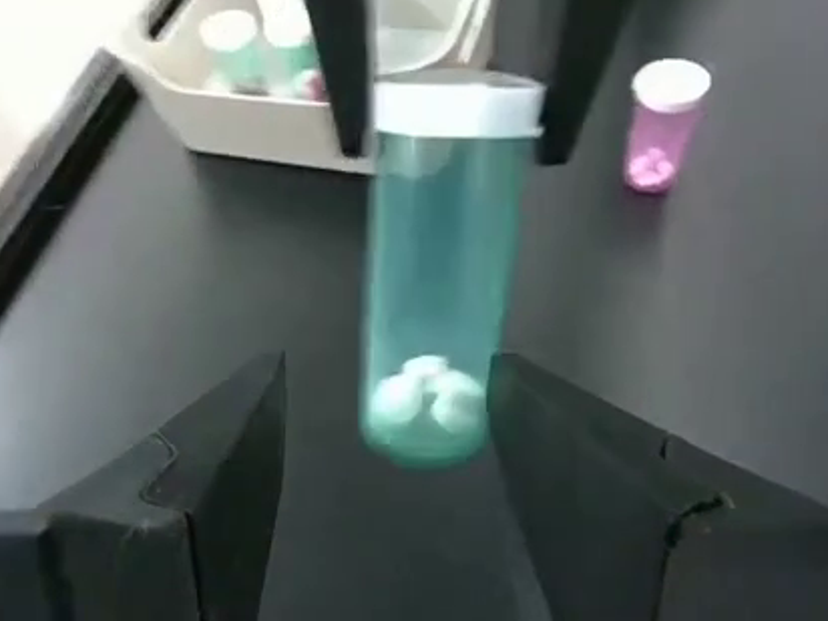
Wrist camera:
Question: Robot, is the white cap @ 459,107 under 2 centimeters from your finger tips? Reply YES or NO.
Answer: NO

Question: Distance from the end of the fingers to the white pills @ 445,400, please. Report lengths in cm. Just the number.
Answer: 1.0

